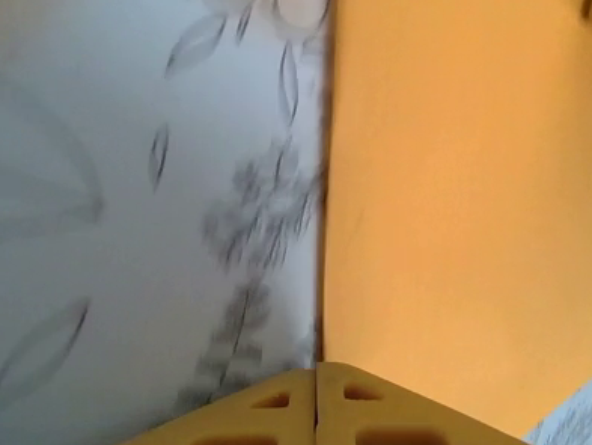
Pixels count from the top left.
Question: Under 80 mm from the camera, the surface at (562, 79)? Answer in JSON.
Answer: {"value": false}

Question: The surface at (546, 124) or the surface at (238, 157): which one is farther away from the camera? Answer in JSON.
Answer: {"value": "surface at (546, 124)"}

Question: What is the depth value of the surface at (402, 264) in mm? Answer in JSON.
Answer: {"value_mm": 106}

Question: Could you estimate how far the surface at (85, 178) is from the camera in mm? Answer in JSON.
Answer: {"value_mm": 61}

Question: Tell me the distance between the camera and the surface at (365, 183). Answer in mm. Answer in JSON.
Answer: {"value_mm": 90}

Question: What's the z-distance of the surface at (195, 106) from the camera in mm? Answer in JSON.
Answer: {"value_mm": 66}

